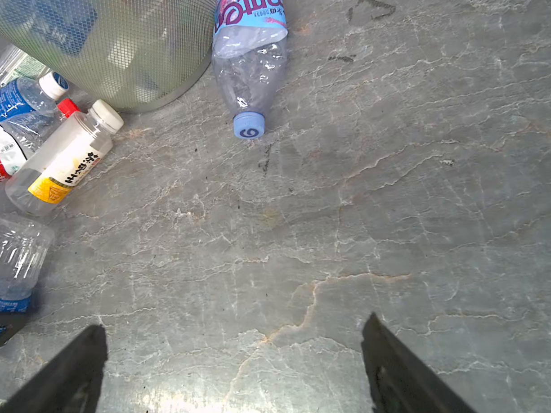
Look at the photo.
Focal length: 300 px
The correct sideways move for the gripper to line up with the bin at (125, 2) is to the left.
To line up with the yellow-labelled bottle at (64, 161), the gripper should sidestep left.
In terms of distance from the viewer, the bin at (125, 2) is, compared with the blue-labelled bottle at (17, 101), closer.
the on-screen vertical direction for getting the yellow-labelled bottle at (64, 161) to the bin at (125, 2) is up
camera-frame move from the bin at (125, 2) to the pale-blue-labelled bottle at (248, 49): 110 mm to the right, 14 mm down and 64 mm forward
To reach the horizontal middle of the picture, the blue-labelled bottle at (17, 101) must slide right.
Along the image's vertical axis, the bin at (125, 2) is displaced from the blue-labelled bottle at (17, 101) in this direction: up.
